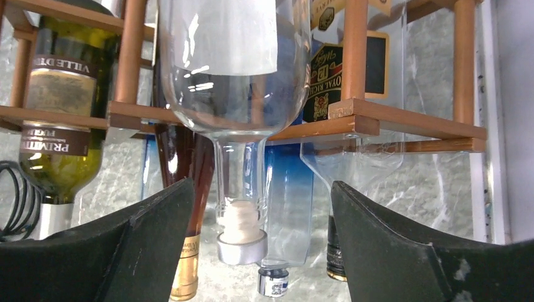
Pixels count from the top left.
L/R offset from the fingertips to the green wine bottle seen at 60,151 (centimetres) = left by 21
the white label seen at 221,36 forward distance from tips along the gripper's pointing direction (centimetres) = 6
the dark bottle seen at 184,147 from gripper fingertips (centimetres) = 13
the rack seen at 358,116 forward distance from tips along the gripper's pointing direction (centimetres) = 2
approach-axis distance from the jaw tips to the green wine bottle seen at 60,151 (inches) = 4
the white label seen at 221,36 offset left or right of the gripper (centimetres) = left by 2
